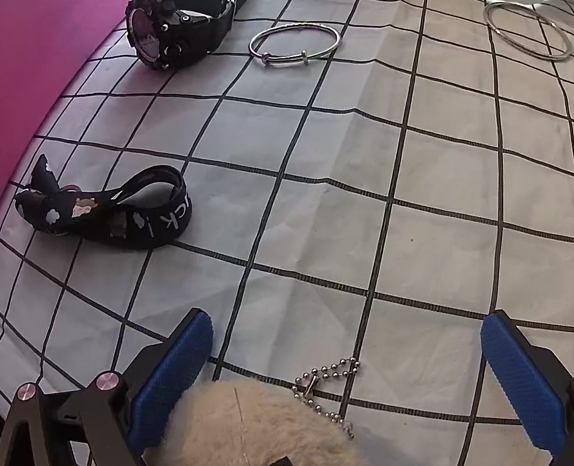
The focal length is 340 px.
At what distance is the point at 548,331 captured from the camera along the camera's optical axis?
0.316ft

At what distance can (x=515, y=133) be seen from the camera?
0.430 ft

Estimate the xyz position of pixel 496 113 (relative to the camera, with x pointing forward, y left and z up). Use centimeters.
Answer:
(13.7, -10.4, 6.1)

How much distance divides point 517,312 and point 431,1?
0.706ft

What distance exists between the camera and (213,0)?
0.18m

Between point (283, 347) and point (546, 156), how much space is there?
0.491 ft

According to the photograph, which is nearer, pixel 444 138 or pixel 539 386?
pixel 539 386

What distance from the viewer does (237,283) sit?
0.13 metres

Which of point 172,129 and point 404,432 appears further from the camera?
point 172,129

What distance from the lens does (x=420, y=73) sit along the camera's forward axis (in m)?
0.15

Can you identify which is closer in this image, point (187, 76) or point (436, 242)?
point (436, 242)

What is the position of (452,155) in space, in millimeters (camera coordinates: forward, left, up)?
(132, -72, 34)

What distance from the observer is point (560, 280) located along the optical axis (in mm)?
102

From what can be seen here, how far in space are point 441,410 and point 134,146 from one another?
188mm

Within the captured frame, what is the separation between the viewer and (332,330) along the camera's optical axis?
0.11 m

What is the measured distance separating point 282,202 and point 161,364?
7.8 cm

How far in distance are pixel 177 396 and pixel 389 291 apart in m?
0.08

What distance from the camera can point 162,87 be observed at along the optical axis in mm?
181

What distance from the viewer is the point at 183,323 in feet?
0.35

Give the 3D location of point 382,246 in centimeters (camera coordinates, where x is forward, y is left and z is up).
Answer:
(12.2, -3.6, -0.5)

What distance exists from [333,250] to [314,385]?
0.05 meters

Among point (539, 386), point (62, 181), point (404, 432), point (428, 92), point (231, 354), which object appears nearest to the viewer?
point (539, 386)

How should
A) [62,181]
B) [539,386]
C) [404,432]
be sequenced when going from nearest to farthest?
[539,386]
[404,432]
[62,181]
